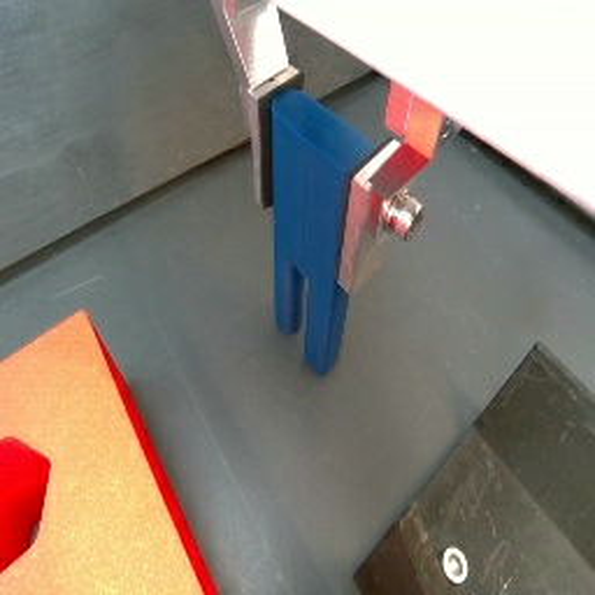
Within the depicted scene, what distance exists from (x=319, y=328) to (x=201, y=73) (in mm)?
169

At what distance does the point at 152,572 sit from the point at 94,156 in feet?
0.64

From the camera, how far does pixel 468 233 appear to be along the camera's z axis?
23.8 centimetres

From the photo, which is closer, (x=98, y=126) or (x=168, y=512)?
(x=168, y=512)

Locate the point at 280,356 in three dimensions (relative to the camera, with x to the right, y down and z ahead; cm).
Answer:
(-0.6, 2.3, 19.6)

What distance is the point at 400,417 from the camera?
18.0 cm

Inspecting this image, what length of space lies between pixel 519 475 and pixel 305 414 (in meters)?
0.10

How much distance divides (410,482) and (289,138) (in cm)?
12.5

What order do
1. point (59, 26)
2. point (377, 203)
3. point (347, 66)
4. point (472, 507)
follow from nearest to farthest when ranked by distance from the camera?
point (377, 203)
point (472, 507)
point (59, 26)
point (347, 66)

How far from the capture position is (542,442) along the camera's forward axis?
0.506ft

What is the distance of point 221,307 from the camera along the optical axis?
0.689 feet

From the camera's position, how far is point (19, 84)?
20.7cm

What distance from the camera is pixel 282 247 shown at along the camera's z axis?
0.17 metres

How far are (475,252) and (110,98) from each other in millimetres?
242

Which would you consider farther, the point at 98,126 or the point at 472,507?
the point at 98,126

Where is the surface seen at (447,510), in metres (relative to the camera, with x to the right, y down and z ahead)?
(0.067, 0.067, 0.154)

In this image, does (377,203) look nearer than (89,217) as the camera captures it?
Yes

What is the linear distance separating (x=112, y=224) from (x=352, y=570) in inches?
8.20

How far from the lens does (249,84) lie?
131 mm

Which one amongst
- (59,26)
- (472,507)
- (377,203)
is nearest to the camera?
(377,203)

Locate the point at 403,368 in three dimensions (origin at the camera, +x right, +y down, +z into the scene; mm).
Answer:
(60, 27, 193)

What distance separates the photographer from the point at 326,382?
189 mm

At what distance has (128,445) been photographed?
122mm
